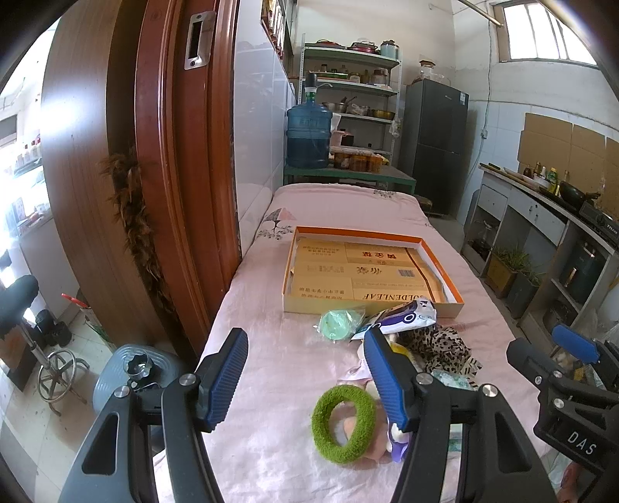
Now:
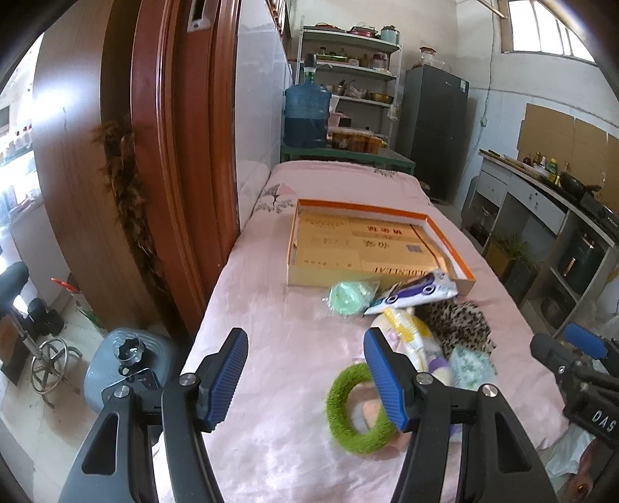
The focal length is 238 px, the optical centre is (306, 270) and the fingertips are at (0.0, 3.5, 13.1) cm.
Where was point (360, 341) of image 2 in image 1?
[347, 363]
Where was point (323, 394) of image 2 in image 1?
[310, 411]
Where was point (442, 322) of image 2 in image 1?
[425, 347]
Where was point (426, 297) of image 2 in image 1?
[407, 325]
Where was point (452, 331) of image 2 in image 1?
[434, 355]
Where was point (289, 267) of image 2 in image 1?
[285, 295]
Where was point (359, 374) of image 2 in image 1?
[339, 395]
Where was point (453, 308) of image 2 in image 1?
[434, 334]
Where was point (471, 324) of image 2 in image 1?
[451, 349]
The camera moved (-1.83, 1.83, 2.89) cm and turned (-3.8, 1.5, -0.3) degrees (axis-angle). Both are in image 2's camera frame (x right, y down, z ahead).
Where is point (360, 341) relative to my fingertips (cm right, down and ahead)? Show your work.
In image 1: (347, 363)
Lens distortion: small
With the camera's turn undone = (347, 363) rotated by (3.8, -1.5, 0.3) degrees = (339, 345)
Parallax in x = 339 - 360 = -21 px
Pixels from centre = 339 - 306 = 33 px
Depth = (focal length * move right - pixels from centre * move ahead) / parallax = (238 * (-1.83) - 33 * 2.89) / (-21) = (-435.54 - 95.37) / (-21) = -530.91 / (-21) = 25.3 cm
Right of the camera: about 6.1 cm
Down from the camera: about 7.9 cm
Offset = (right, down, depth) - fingertips = (6.1, 7.9, 25.3) - (0.0, 3.5, 13.1) = (6.1, 4.4, 12.2) cm
Between the fingers? no
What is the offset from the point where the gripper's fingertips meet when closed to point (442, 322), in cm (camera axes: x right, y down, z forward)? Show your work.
In image 1: (425, 347)
Lens distortion: too large to triangulate
Depth by eye: about 24.1 cm
Right of the camera: about 16.0 cm
Down from the camera: about 6.2 cm
Offset = (right, down, depth) - fingertips = (16.0, 6.2, 24.1) - (0.0, 3.5, 13.1) = (16.0, 2.7, 11.0) cm
Between the fingers? no
